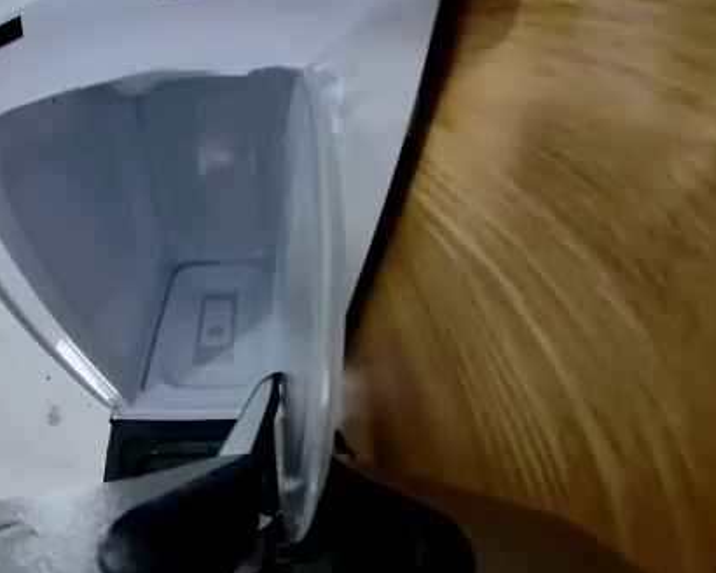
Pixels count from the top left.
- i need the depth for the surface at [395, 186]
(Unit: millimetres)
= 139
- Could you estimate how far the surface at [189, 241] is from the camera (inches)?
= 12.9
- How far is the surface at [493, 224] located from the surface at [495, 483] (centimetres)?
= 8.0
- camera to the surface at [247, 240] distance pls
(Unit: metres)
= 0.361
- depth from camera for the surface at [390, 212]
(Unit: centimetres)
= 14.5
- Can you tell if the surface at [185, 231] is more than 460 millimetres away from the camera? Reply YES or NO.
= NO
